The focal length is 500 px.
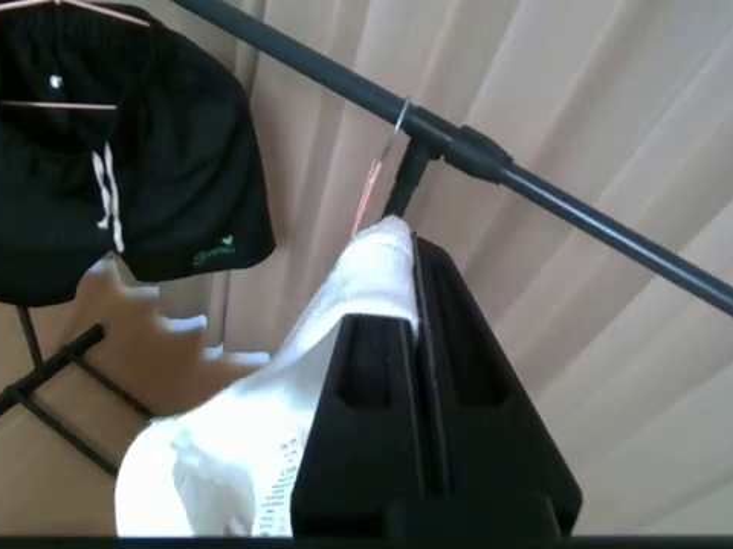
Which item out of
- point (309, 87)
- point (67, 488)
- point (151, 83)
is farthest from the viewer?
point (67, 488)

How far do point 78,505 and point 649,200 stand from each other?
1381 millimetres

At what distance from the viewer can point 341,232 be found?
108.6 centimetres

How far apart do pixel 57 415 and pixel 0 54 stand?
3.433ft

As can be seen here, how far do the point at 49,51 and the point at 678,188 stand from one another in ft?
2.82

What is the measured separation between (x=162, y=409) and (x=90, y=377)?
0.23m

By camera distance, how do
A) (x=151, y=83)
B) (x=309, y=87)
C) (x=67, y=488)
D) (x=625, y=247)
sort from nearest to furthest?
(x=625, y=247)
(x=151, y=83)
(x=309, y=87)
(x=67, y=488)

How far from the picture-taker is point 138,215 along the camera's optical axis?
77.0 cm

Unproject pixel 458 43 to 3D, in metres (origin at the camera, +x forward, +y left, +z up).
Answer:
(0.769, -0.144, 0.360)

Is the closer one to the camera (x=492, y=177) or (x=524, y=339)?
(x=492, y=177)

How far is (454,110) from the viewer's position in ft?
2.65

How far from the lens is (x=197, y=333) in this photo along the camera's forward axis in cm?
159.7

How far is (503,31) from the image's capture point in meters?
0.69

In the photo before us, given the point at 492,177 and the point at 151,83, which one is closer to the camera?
the point at 492,177

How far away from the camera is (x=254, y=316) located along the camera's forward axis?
1.42 metres

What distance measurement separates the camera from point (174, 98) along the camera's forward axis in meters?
0.67

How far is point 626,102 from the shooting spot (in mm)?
679

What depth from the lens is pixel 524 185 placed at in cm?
39.2

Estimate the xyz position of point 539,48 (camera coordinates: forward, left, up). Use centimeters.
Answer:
(69.6, -24.5, 32.0)

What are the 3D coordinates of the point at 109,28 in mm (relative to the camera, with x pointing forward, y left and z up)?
(606, 317, 304)

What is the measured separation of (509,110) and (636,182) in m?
0.21

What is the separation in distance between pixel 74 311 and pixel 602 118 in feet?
4.99

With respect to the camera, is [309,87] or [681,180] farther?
[309,87]
